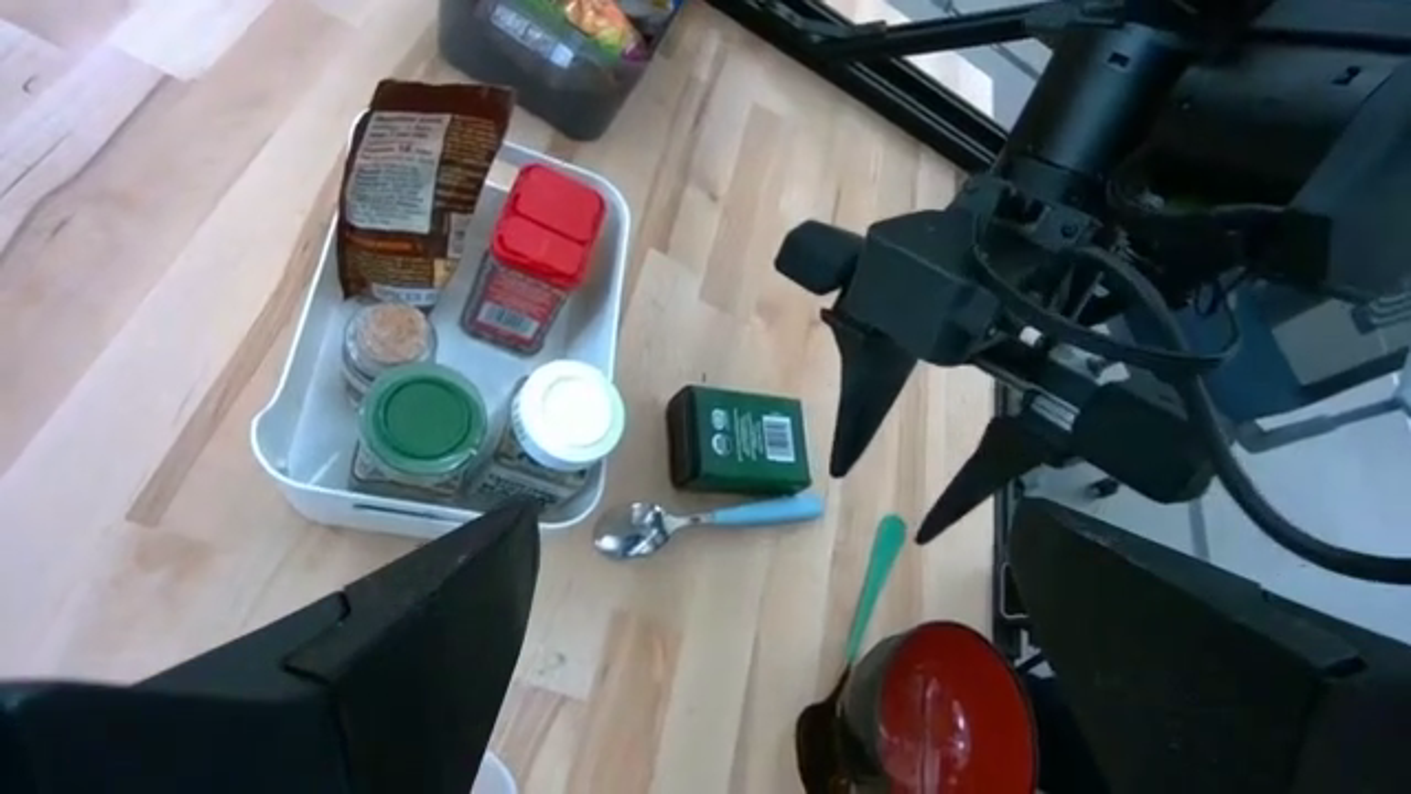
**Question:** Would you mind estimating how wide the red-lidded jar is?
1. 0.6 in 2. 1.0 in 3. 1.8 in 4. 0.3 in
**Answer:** 3

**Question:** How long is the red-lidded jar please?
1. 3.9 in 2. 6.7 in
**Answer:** 1

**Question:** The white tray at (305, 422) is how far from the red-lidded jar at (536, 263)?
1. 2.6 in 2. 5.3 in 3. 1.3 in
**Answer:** 2

